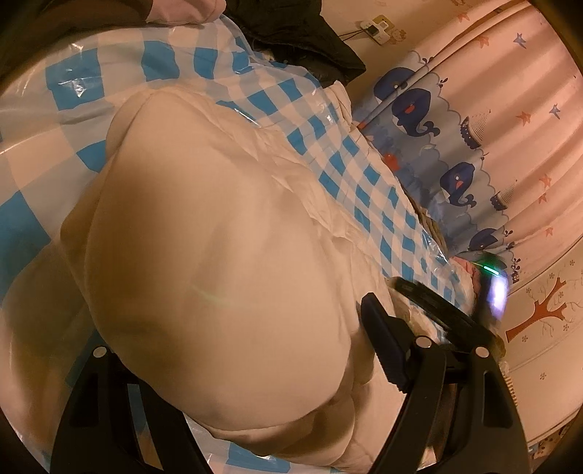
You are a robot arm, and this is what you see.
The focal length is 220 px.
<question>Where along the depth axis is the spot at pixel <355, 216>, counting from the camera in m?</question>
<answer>0.474</answer>
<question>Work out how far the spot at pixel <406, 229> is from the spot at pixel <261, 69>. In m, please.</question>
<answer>0.614</answer>
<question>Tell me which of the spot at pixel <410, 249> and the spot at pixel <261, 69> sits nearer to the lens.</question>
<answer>spot at pixel <261, 69></answer>
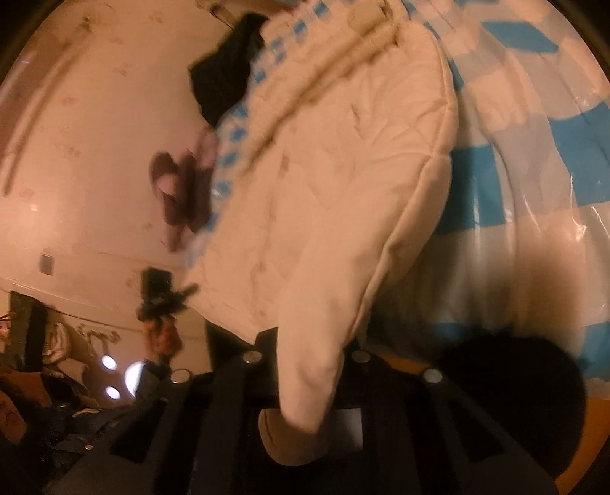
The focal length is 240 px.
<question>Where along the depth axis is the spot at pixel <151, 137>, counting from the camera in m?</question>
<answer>0.799</answer>
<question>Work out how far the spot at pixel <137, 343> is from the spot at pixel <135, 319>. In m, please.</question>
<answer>0.111</answer>
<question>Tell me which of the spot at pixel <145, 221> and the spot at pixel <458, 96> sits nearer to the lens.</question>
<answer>spot at pixel <458, 96></answer>
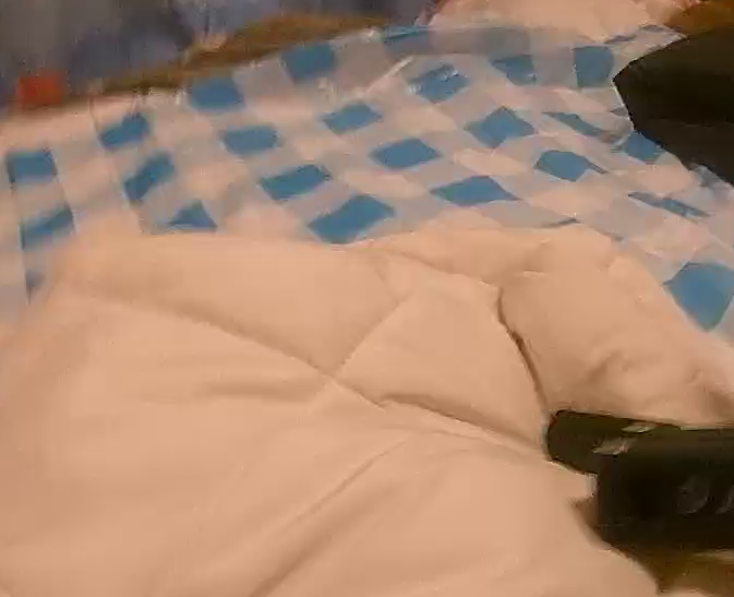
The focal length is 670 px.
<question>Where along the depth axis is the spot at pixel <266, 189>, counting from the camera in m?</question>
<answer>0.599</answer>
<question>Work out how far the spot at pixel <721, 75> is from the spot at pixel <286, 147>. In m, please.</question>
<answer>0.431</answer>
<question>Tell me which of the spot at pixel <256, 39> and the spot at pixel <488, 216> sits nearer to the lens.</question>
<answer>spot at pixel <488, 216></answer>
